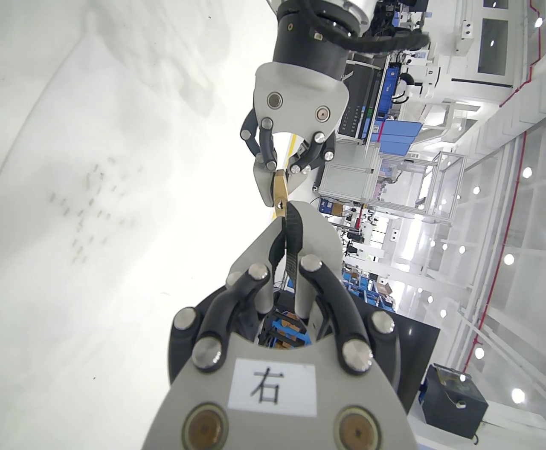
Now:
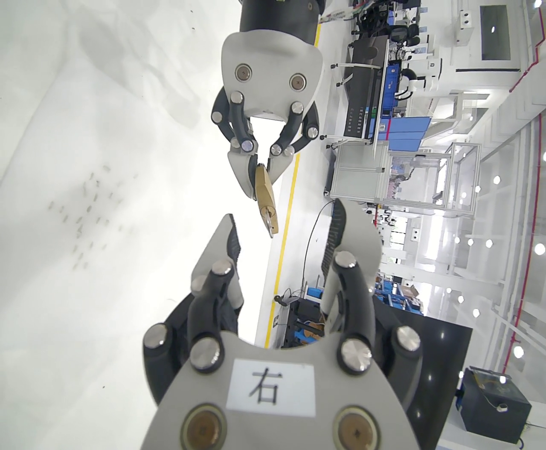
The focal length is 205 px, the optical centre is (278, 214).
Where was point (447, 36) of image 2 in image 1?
[447, 45]
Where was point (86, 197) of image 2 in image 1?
[89, 190]
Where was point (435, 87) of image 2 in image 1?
[430, 95]
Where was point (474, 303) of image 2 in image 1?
[442, 304]
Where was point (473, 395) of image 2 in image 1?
[435, 390]
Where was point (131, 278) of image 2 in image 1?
[129, 272]
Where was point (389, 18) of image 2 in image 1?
[394, 19]
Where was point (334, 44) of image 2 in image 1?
hidden
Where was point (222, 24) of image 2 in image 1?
[238, 16]
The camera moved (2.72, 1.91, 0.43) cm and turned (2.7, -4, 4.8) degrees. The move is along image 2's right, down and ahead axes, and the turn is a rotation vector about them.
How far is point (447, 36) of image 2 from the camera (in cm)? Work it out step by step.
In image 1: (447, 45)
Lens distortion: too large to triangulate
Estimated depth ≈ 471.9 cm
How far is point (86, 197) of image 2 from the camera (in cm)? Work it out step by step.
In image 1: (89, 190)
Lens distortion: too large to triangulate
Estimated depth ≈ 21.3 cm
